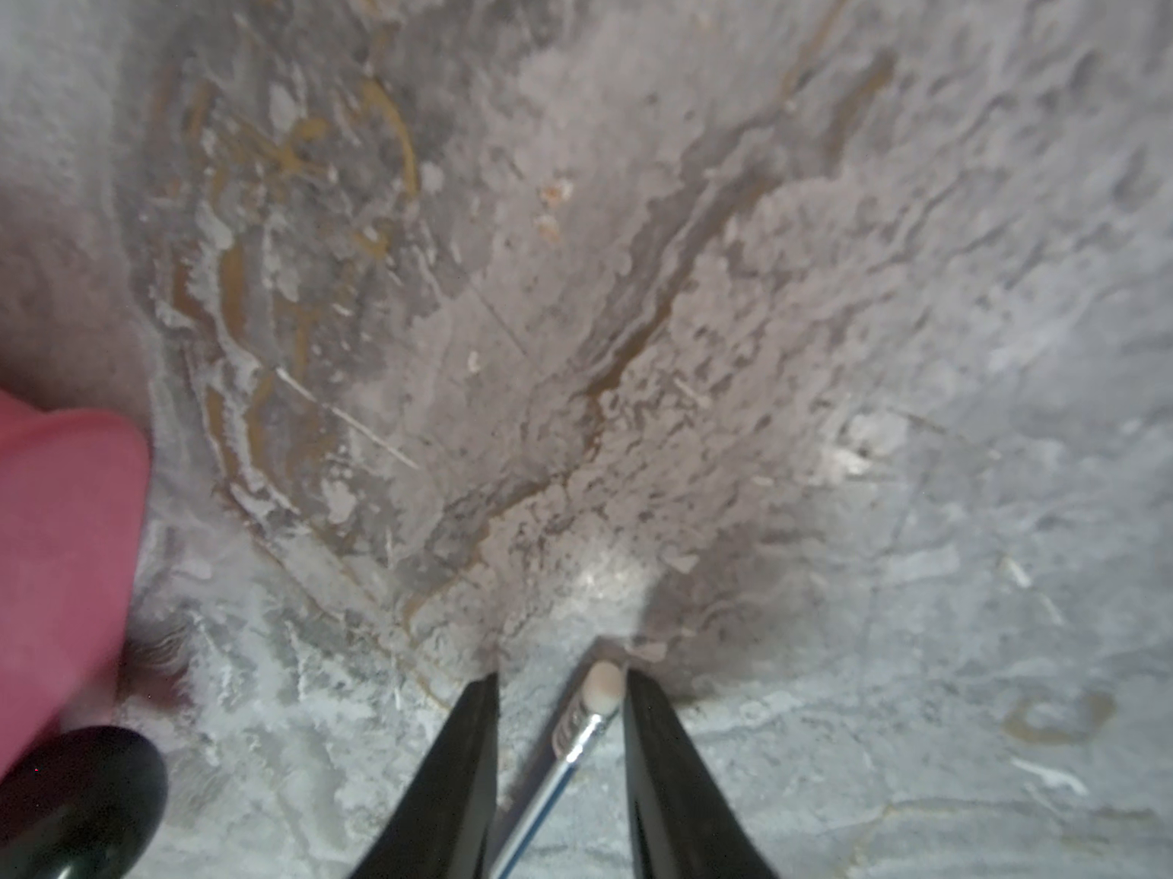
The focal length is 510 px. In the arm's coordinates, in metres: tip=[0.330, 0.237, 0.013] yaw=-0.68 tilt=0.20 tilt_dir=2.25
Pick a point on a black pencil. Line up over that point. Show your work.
Black pencil: pixel (580, 729)
Spot straight below the gripper: (570, 698)
Offset right in the image ~ 0.001 m
Offset up in the image ~ -0.007 m
Image right, in the arm's axes = (cos(yaw), sin(yaw)) = (cos(-0.68), sin(-0.68)) = (0.778, -0.629)
Image up, in the arm's axes = (-sin(yaw), cos(yaw)) = (0.629, 0.778)
Move = offset right * image right + offset up * image up = 0.001 * (0.778, -0.629) + (-0.007) * (0.629, 0.778) = (-0.004, -0.006) m
New position = tip + move = (0.330, 0.237) + (-0.004, -0.006) = (0.326, 0.231) m
Distance to move = sqrt((-0.004)**2 + (-0.006)**2) = 0.007 m
Lined up before moving (within 0.02 m)? 0.007 < 0.02, so yes
